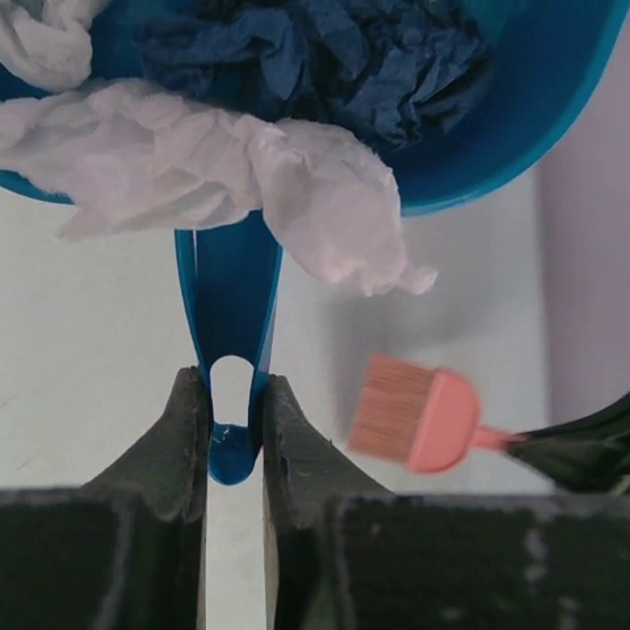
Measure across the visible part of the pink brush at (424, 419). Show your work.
Actual size ≈ 14.4 cm
Edges: (359, 402), (510, 442)
Size in pixels = √((510 - 359)² + (442 - 402)²) = 156 px
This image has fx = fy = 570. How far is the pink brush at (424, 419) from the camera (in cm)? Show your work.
Distance = focal length × actual size / size in pixels = 570 × 14.4 / 156 = 52.6 cm
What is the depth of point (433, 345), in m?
0.684
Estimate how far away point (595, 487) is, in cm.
49.3
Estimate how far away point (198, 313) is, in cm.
11.5
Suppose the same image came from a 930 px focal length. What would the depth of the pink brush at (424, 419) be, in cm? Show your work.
Distance = focal length × actual size / size in pixels = 930 × 14.4 / 156 = 85.8 cm
